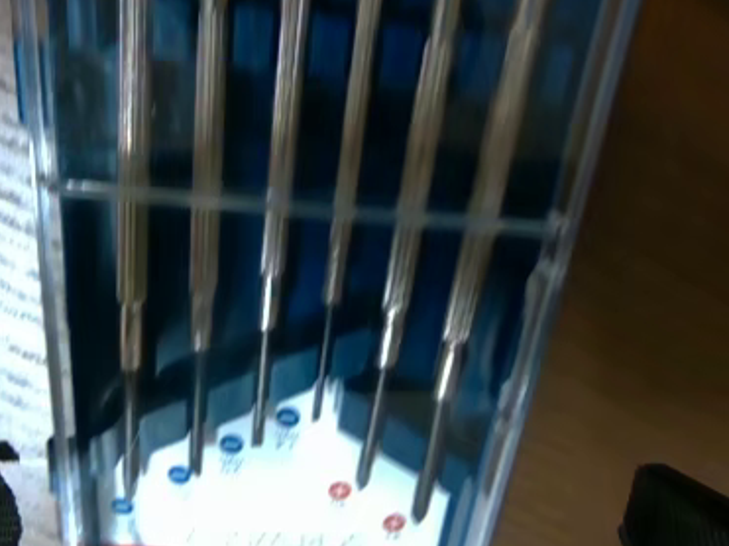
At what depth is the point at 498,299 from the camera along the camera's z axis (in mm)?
107

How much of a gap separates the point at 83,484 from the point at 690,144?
11.7cm

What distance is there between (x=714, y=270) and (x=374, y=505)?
7.2 cm

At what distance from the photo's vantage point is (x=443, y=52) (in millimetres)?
91

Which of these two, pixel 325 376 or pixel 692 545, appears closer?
pixel 692 545

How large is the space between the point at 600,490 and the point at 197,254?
0.090 m

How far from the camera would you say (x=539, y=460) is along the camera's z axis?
0.403 feet

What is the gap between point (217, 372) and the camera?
0.105 metres

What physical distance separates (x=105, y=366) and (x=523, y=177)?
2.89 inches

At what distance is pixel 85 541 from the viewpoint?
11.7 centimetres

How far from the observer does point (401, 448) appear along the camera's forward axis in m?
0.116

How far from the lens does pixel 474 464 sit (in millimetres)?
119

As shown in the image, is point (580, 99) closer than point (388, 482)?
Yes

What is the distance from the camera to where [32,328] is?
103mm

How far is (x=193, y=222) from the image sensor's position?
0.095 m

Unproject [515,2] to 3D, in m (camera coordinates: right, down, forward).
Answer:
(0.020, -0.037, 0.089)

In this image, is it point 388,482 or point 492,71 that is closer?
point 492,71

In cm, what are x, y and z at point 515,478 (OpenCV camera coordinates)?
(2.9, 3.9, 12.4)

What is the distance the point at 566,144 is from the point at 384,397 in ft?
0.165

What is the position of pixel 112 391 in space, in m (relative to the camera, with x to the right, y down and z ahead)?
(-0.043, 0.020, 0.105)

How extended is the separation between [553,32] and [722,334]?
62 millimetres
